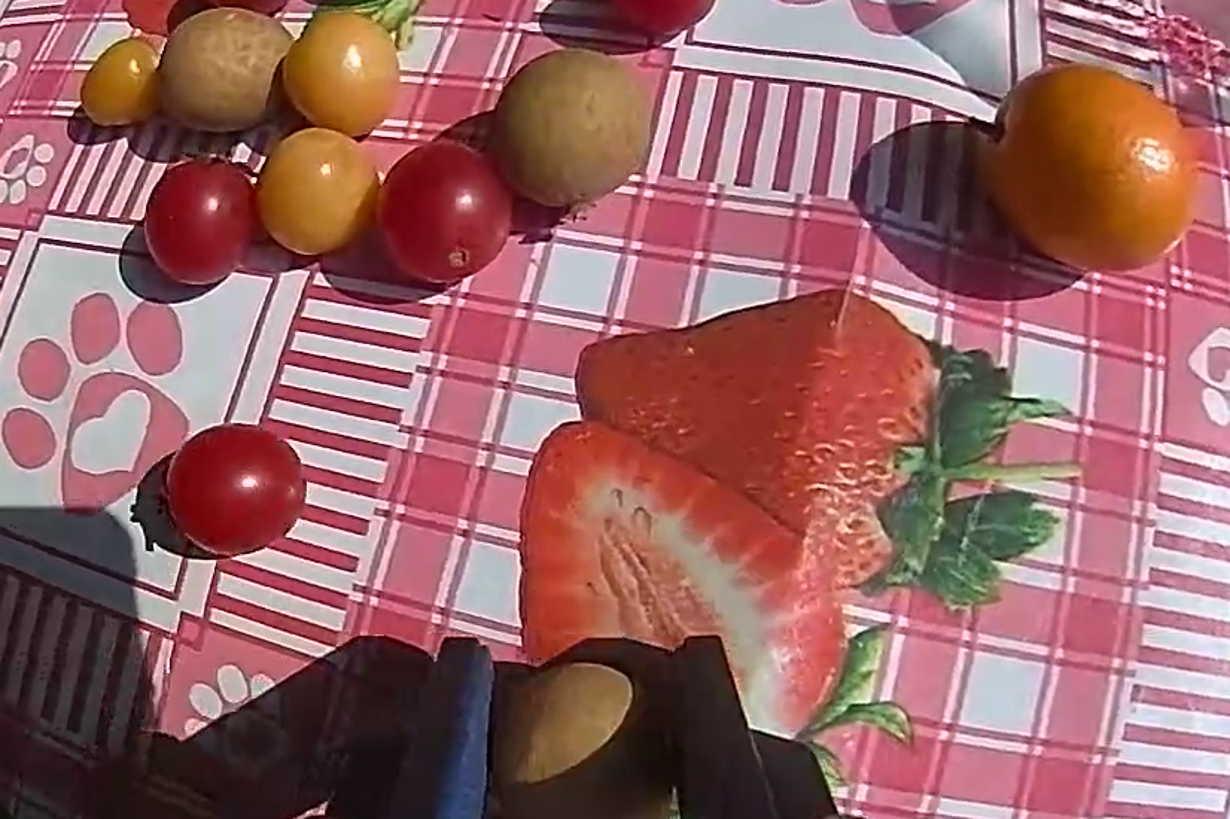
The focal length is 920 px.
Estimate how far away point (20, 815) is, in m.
0.142
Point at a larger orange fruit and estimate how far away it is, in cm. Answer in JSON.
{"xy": [1090, 169], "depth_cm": 11.9}
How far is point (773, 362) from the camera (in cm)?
14.5
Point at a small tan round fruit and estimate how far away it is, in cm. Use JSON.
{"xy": [569, 128], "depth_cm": 13.7}
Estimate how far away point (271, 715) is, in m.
0.143
